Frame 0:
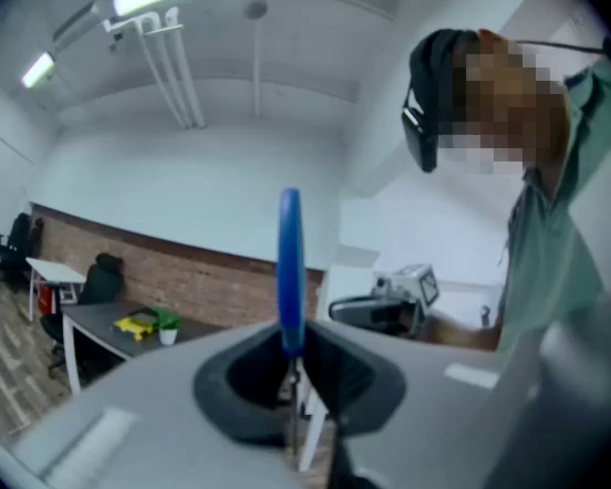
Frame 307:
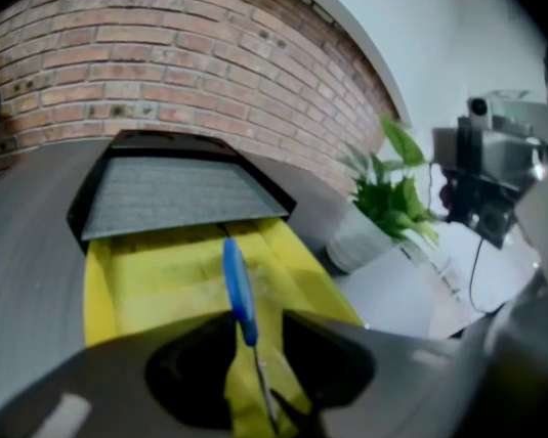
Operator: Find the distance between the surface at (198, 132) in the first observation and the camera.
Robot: 1.4 metres.
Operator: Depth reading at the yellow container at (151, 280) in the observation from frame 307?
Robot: 0.1 metres.
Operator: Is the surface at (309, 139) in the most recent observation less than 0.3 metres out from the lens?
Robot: Nope.
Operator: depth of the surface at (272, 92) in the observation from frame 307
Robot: 0.5 metres.
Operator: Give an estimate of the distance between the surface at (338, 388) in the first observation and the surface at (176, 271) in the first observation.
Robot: 1.6 metres.
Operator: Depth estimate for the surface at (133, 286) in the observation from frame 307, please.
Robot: 0.1 metres.
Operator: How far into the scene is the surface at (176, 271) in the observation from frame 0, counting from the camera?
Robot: 1.2 metres.
